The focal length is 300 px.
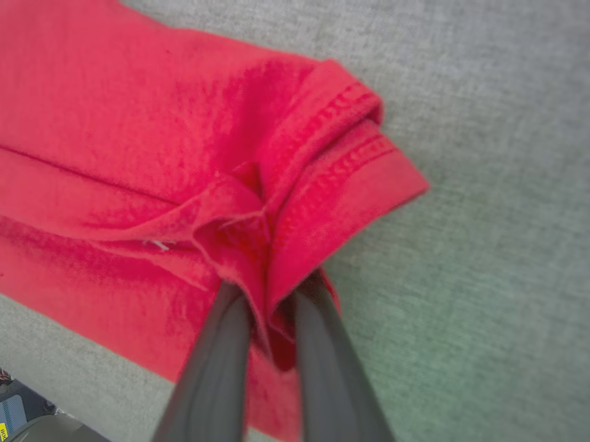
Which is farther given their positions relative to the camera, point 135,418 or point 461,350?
point 135,418

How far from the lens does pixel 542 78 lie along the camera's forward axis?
0.079 metres

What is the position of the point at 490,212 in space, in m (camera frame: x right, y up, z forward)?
(0.053, 0.002, 0.085)

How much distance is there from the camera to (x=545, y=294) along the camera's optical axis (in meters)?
0.086

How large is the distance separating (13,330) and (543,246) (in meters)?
0.209

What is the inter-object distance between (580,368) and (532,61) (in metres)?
0.086

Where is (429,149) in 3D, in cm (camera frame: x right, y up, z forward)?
(3.6, 2.0, 8.5)

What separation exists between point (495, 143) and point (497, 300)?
0.043m

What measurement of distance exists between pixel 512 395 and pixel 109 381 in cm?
14.7

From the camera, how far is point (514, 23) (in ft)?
0.257

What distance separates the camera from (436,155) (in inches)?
3.33

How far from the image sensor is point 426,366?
9.4cm

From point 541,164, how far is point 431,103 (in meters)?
0.032

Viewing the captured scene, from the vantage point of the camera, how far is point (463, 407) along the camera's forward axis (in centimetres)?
9.4

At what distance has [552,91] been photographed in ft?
0.260

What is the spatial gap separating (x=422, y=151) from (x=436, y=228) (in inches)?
0.86

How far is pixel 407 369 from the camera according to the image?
0.095m

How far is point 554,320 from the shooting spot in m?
0.087

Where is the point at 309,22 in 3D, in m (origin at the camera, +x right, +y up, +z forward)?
(0.004, 0.056, 0.084)

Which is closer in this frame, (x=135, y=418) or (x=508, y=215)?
(x=508, y=215)

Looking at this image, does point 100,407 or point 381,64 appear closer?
point 381,64
